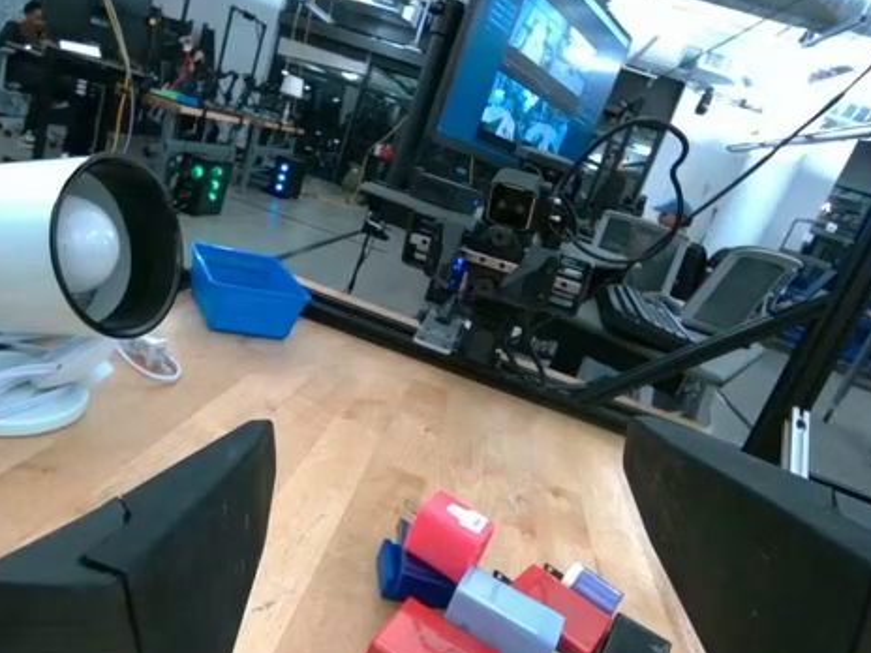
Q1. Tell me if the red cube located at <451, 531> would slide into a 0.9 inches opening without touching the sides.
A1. no

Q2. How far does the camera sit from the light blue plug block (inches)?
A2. 12.0

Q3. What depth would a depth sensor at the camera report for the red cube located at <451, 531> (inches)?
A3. 12.9

